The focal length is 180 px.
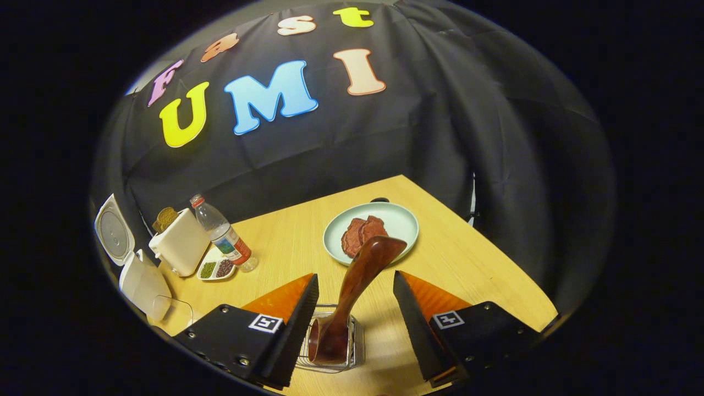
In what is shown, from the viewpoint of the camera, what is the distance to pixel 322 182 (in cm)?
68.3

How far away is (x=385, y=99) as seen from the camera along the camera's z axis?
57.0 cm

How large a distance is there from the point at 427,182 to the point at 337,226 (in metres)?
0.46

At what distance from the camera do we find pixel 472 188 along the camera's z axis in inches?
23.78

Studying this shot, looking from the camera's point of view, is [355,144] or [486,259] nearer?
[486,259]

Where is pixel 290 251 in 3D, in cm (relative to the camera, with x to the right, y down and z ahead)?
(-14.6, 13.2, 37.6)

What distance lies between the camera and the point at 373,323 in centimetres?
18.4

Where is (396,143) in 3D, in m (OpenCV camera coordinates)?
(0.169, -0.258, 0.644)

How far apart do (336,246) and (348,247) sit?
3.5cm

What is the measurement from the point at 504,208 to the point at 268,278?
74.6cm

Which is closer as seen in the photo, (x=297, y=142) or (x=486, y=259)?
(x=486, y=259)

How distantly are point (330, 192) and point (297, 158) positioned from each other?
8.11 inches

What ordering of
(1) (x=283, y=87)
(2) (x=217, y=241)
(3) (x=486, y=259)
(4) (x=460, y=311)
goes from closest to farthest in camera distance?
1. (4) (x=460, y=311)
2. (3) (x=486, y=259)
3. (2) (x=217, y=241)
4. (1) (x=283, y=87)

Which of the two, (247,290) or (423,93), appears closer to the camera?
(247,290)

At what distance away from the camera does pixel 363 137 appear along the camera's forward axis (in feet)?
2.07

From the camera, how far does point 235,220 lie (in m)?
0.67

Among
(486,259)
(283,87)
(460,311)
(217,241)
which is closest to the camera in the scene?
(460,311)

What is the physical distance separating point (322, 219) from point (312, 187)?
0.842 ft

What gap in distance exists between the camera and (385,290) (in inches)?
9.17

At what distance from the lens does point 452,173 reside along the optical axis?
2.002 ft

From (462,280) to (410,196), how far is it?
0.966 feet

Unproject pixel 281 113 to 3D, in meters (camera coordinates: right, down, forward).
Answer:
(-0.271, -0.378, 0.547)

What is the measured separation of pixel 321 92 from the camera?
0.54 metres
